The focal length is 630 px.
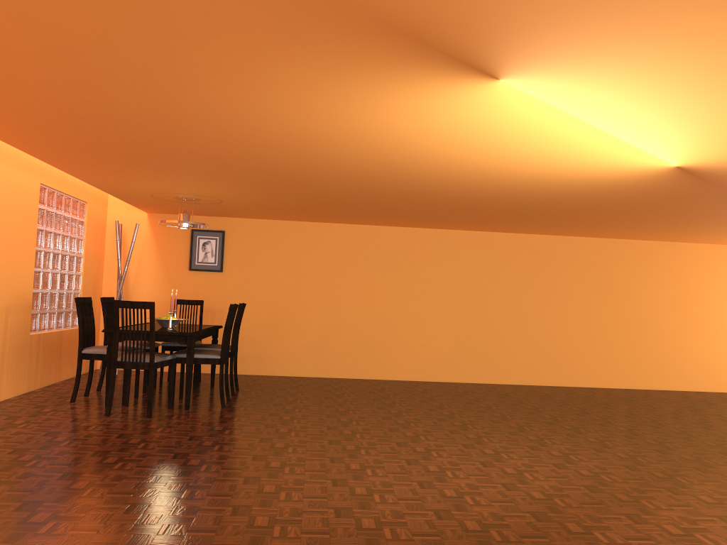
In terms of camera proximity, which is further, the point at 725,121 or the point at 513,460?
the point at 513,460

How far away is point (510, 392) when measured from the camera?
21.1 feet

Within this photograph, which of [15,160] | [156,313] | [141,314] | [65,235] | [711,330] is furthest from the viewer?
[711,330]

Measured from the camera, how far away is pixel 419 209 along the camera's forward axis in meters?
5.67

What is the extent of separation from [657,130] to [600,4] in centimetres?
134

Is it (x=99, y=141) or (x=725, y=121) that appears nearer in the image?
(x=725, y=121)

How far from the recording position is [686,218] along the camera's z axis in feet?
17.8

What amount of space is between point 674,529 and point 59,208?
208 inches

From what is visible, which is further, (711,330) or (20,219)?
(711,330)

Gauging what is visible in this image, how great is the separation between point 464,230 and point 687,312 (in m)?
2.77

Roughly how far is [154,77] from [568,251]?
18.8 feet

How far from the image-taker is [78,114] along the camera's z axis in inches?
120

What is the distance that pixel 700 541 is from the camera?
2467 mm

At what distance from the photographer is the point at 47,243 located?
5412 mm

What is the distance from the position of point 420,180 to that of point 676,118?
1.89 meters

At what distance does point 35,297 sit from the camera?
522 centimetres

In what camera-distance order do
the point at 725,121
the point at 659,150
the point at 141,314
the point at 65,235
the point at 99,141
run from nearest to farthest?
the point at 725,121 < the point at 659,150 < the point at 99,141 < the point at 141,314 < the point at 65,235

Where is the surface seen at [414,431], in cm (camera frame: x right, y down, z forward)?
(35, 109, 429)

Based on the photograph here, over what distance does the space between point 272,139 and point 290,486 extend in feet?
5.78

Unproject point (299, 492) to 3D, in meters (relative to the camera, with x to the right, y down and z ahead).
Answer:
(-0.29, 1.00, 2.86)

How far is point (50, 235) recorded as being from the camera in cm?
544

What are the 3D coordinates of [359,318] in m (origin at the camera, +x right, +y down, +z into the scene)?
(-0.04, 0.52, 7.00)

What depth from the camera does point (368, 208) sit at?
5732 millimetres
